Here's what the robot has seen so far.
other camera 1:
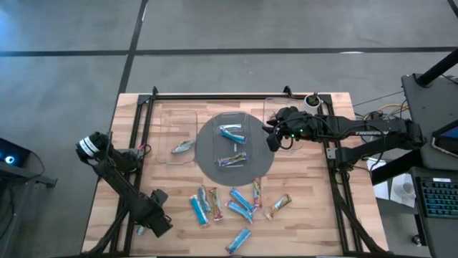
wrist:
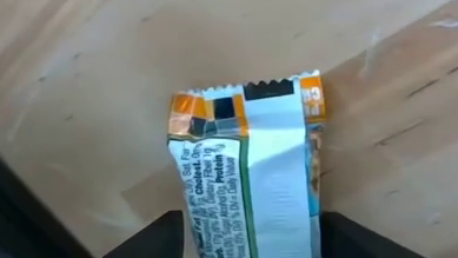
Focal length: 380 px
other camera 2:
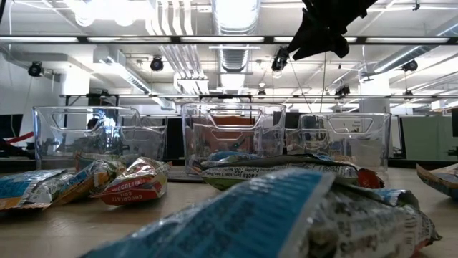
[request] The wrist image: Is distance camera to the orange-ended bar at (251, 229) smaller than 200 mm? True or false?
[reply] True
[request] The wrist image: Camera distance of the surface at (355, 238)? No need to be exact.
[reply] Approx. 85 mm
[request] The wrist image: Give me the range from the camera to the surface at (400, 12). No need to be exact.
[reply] Approx. 80 mm
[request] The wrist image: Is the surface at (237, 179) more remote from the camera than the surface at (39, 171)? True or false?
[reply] False
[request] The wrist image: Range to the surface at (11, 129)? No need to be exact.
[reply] Approx. 117 mm
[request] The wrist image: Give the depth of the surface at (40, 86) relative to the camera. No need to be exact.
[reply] Approx. 108 mm
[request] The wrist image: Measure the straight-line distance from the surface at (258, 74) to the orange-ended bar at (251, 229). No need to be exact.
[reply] Approx. 38 mm
